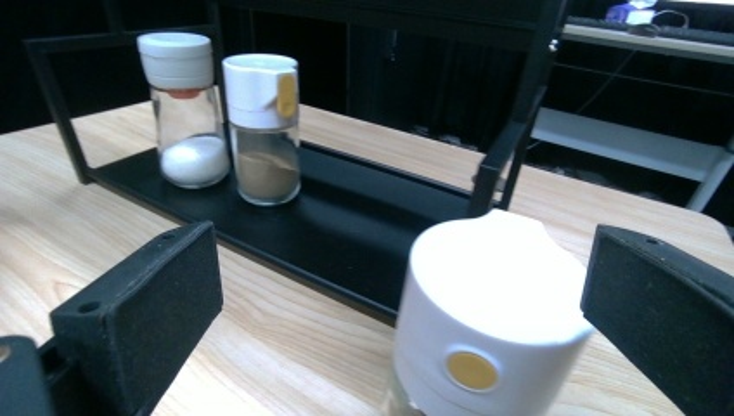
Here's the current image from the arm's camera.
Does reaching the round yellow button @ column 473, row 371 with the camera take a longer move than reaching the white-capped jar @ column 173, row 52?
no
Would pushing the round yellow button @ column 473, row 371 to the right, as seen from the camera, move it toward the white-capped jar?
no
In the image, which direction should the round yellow button @ column 473, row 371 be nudged to increase its distance from the white-capped jar, left or right?
right
A curtain is lowered over the photo from its top edge. Which of the round yellow button @ column 473, row 371 or the white-capped jar gets covered first?
the white-capped jar
Which of the round yellow button @ column 473, row 371 or the white-capped jar sits with a smaller gap to the image's upper border?
the white-capped jar
